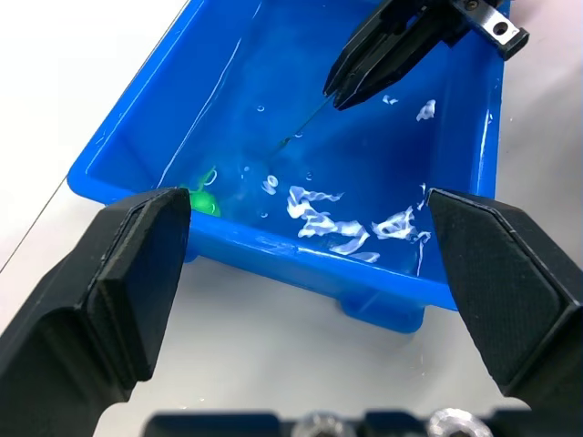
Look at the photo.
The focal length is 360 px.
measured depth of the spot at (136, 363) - 6.6 cm
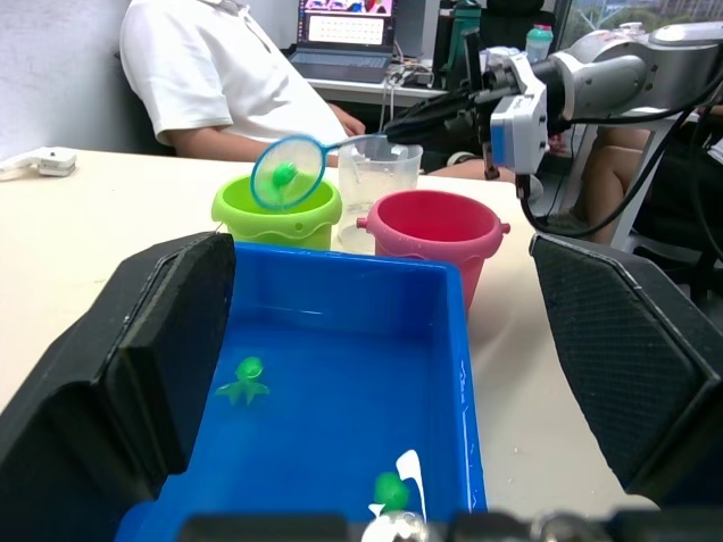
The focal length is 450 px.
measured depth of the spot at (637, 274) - 7.1 cm
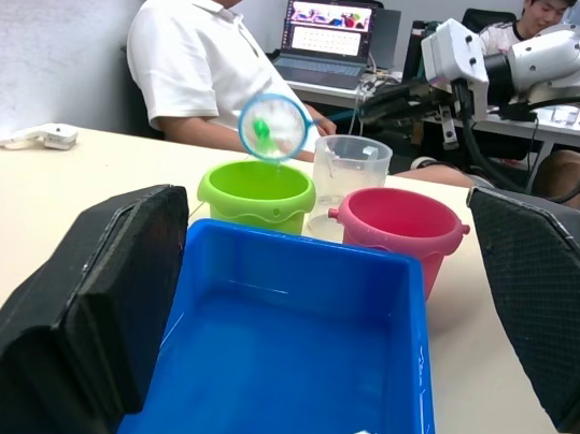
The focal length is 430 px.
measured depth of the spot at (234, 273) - 35.8 cm
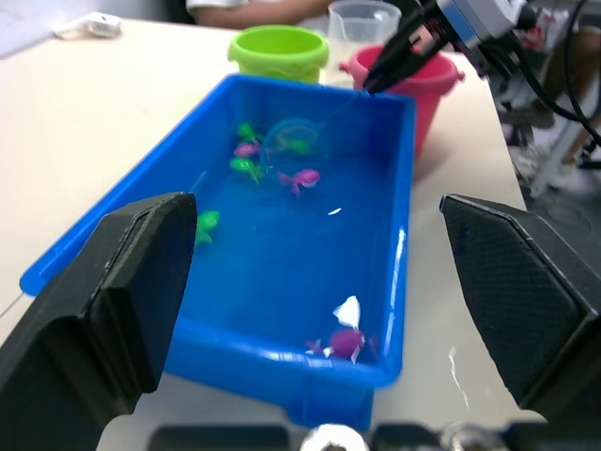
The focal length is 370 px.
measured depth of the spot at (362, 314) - 23.3 cm
